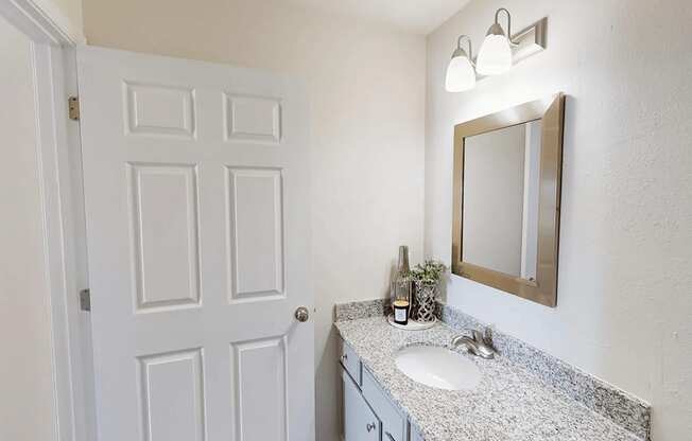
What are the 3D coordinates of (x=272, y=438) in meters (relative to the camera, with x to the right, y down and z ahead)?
(-0.32, 0.94, 1.41)

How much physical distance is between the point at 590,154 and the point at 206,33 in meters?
1.49

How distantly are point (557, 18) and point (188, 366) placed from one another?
1780mm

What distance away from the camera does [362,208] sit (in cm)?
165

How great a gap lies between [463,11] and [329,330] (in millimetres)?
1601

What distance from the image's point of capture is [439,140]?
5.35 ft

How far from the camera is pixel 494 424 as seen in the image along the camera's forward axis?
0.90m

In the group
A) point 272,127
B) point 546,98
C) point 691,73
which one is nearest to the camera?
point 691,73

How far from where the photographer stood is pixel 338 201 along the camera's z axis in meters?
1.61

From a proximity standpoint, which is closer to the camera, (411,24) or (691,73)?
(691,73)

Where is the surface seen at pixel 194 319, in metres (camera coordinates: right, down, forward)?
(-0.58, 0.38, 1.26)

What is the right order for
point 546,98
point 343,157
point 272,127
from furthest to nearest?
1. point 343,157
2. point 272,127
3. point 546,98

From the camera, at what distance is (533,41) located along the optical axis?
1097 millimetres

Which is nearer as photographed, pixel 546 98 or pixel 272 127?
pixel 546 98

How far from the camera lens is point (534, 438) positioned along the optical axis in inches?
33.3

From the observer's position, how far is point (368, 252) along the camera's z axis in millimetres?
1683

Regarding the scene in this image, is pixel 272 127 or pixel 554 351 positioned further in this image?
pixel 272 127

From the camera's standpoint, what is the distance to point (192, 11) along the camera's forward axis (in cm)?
134

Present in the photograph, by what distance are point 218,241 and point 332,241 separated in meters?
0.55

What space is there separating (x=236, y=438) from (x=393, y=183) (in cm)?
134

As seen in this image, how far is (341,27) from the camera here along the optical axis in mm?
1559

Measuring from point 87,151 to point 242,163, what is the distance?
1.64 ft

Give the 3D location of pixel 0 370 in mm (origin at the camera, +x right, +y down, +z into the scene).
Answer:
(-1085, 472, 1026)
